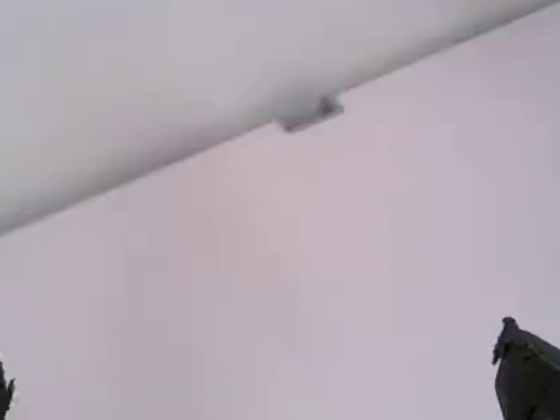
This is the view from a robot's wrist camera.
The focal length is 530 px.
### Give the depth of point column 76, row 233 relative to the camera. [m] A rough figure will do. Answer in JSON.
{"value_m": 0.48}

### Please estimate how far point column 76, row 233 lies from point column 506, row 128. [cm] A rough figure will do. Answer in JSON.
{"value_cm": 41}

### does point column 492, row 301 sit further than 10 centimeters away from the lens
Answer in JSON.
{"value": true}

